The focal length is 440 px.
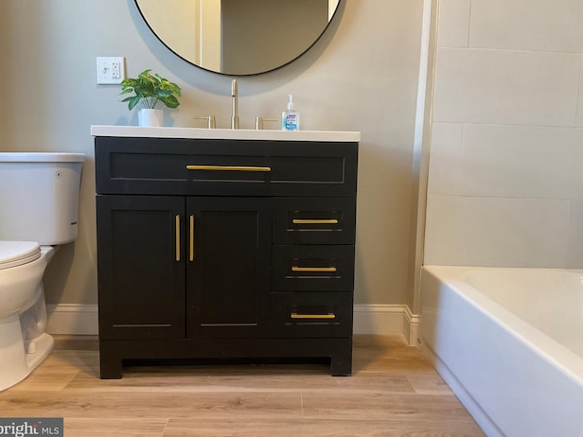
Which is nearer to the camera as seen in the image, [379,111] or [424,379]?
[424,379]

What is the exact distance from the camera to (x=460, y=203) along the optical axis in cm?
179

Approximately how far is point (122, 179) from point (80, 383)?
0.71 m

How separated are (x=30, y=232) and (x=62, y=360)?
0.50m

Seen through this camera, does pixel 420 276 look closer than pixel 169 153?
No

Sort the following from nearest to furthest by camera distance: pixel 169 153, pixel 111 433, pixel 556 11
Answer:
pixel 111 433 → pixel 169 153 → pixel 556 11

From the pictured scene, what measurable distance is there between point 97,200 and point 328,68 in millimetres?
1054

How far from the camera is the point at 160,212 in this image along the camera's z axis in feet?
4.73

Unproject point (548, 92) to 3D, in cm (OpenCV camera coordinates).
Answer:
(103, -51, 175)

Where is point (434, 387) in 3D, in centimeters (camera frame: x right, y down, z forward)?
(49, 58, 150)

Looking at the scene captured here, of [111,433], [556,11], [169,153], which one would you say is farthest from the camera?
[556,11]

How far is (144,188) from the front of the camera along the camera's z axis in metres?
1.43

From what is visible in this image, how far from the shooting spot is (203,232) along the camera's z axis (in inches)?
57.5

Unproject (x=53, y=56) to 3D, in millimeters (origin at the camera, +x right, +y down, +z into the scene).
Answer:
(-973, -664, 1786)

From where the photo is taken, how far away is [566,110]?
176 centimetres

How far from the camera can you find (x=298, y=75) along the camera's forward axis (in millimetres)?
1832

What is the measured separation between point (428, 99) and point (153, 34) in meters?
1.14

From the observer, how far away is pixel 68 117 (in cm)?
181

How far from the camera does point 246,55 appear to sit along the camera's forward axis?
1798 mm

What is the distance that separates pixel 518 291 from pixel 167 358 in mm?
1314

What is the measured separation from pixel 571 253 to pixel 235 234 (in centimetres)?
140

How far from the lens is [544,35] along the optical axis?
5.65 feet
